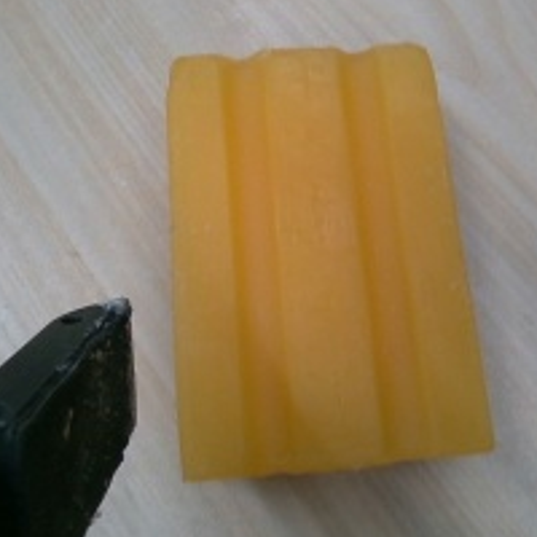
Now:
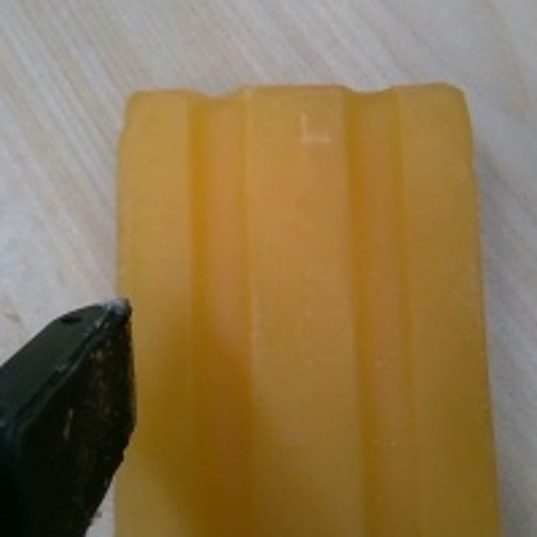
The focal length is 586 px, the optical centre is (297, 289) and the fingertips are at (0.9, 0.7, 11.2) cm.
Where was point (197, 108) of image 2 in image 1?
[225, 70]
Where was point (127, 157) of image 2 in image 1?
[172, 116]
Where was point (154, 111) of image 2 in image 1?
[192, 73]
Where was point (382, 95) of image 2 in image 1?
[366, 54]
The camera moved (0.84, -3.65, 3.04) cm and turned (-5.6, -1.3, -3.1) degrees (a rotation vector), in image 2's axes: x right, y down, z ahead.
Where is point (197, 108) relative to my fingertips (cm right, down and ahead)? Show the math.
Same point in image 1: (225, 70)
Lens distortion: small
Without the rotation = (225, 70) rotated by (5.6, 1.3, 3.1) degrees = (250, -1)
Shift in y = -1 − 108 = -109 px
Pixels from centre = -1 − 289 = -290 px
Depth = (focal length × move down − pixels from centre × move ahead) / shift = (586 × (-3.65) − (-290) × 3.04) / (-109) = (-2138.9 − (-881.6)) / (-109) = -1257.3 / (-109) = 11.5 cm
Right of the camera = (x − centre x) × depth / focal length = (197 − 297) × 11.5 / 586 = -2.0 cm
Down from the camera = (y − centre y) × depth / focal length = (108 − 289) × 11.5 / 586 = -3.6 cm
From the fingertips = (right, down, depth) − fingertips = (-2.0, -3.6, 11.5) − (0.9, 0.7, 11.2) = (-2.9, -4.3, 0.3) cm
If I closed now, would that point be between the fingertips? no
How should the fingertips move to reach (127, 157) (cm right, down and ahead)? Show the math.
Same point in image 1: (172, 116)
Lens distortion: small
Without the rotation = (172, 116) rotated by (5.6, 1.3, 3.1) degrees = (193, 46)
Shift in y = 46 − 157 = -111 px
Pixels from centre = 46 − 289 = -243 px
Depth = (focal length × move down − pixels from centre × move ahead) / shift = (586 × (-3.65) − (-243) × 3.04) / (-111) = (-2138.9 − (-738.72)) / (-111) = -1400.18 / (-111) = 12.6 cm
Right of the camera = (x − centre x) × depth / focal length = (127 − 297) × 12.6 / 586 = -3.7 cm
Down from the camera = (y − centre y) × depth / focal length = (157 − 289) × 12.6 / 586 = -2.8 cm
From the fingertips = (right, down, depth) − fingertips = (-3.7, -2.8, 12.6) − (0.9, 0.7, 11.2) = (-4.6, -3.5, 1.4) cm
If I closed now, would that point be between the fingertips? no
